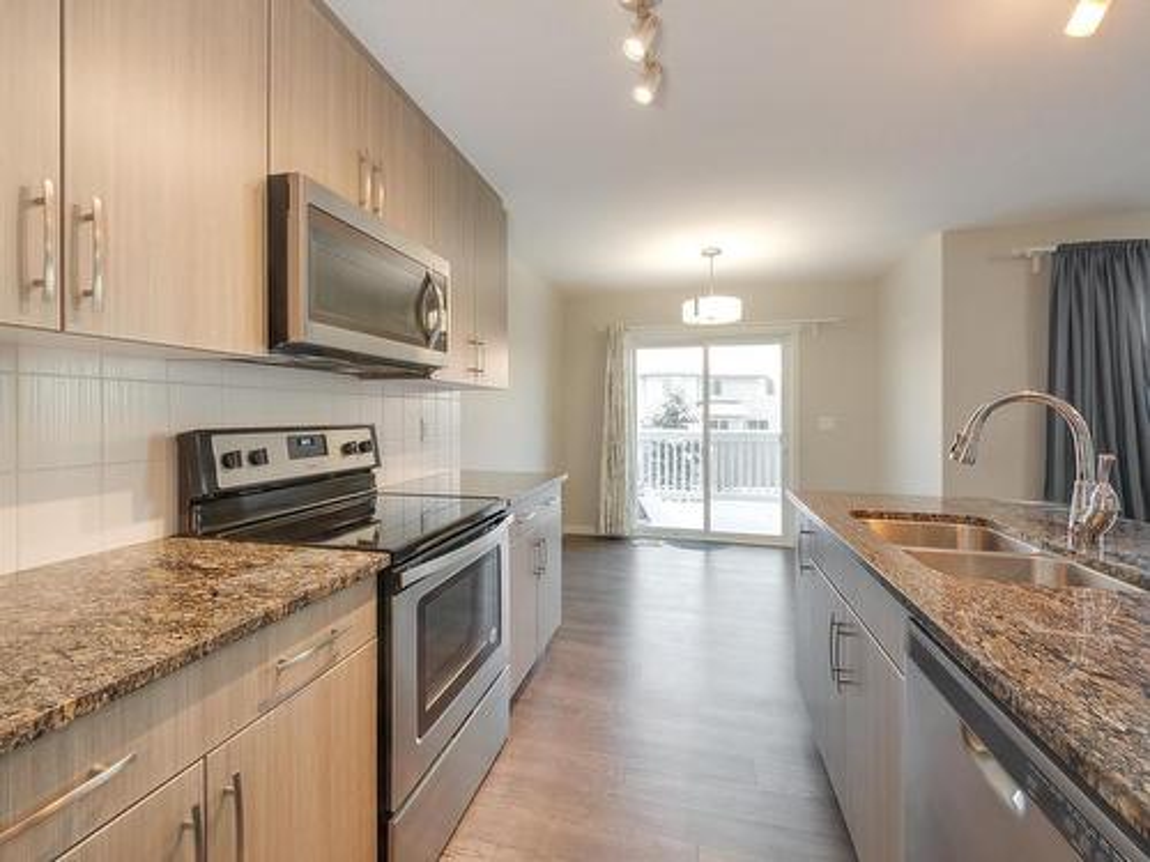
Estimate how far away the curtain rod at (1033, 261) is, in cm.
332.2
